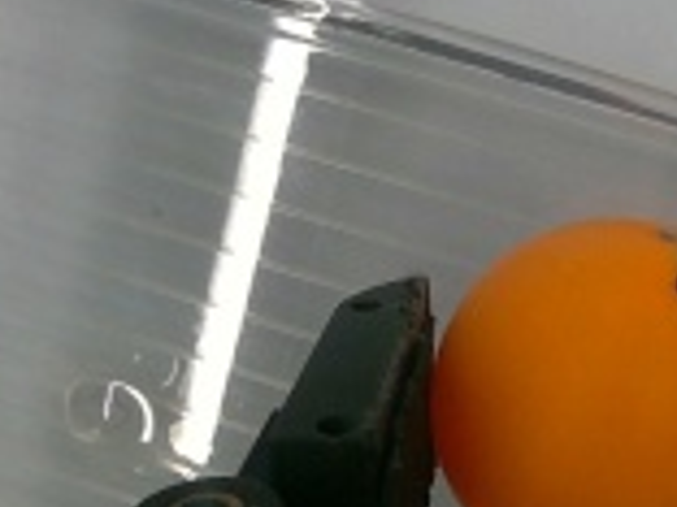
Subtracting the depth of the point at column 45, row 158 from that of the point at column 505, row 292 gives -10.6 cm.
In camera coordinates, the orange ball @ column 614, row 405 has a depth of 7.7 cm.
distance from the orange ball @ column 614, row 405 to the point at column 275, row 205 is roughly 11.0 cm
